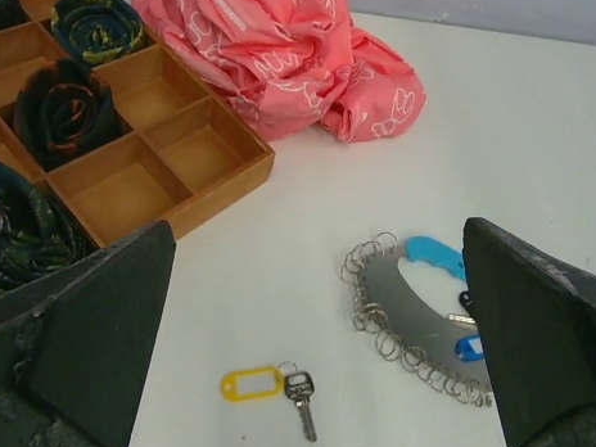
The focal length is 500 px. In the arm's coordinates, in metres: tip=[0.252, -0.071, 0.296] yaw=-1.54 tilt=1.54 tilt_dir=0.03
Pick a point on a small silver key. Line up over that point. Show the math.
Small silver key: at (299, 387)
Going straight down, the gripper lands at: (223, 421)
Error right in the image: about 0.057 m
Error up in the image: about 0.027 m
Image right, in the arm's axes = (cos(yaw), sin(yaw)) = (cos(-1.54), sin(-1.54)) = (0.031, -1.000)
Image up, in the arm's axes = (-sin(yaw), cos(yaw)) = (1.000, 0.031)
Move = error right * image right + error up * image up = 0.057 * (0.031, -1.000) + 0.027 * (1.000, 0.031) = (0.029, -0.056) m
Goal = tip + move = (0.252, -0.071) + (0.029, -0.056) = (0.281, -0.127) m
Length of the move = sqrt(0.029^2 + (-0.056)^2) = 0.063 m
Lined up before moving (within 0.02 m)? 0.063 >= 0.02, so no
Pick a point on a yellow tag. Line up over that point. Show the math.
Yellow tag: at (245, 384)
Going straight down, the gripper lands at: (223, 421)
Error right in the image: about 0.014 m
Error up in the image: about 0.027 m
Image right, in the arm's axes = (cos(yaw), sin(yaw)) = (cos(-1.54), sin(-1.54)) = (0.031, -1.000)
Image up, in the arm's axes = (-sin(yaw), cos(yaw)) = (1.000, 0.031)
Move = error right * image right + error up * image up = 0.014 * (0.031, -1.000) + 0.027 * (1.000, 0.031) = (0.027, -0.013) m
Goal = tip + move = (0.252, -0.071) + (0.027, -0.013) = (0.279, -0.084) m
Length of the move = sqrt(0.027^2 + (-0.013)^2) = 0.030 m
Lined up before moving (within 0.02 m)? 0.030 >= 0.02, so no
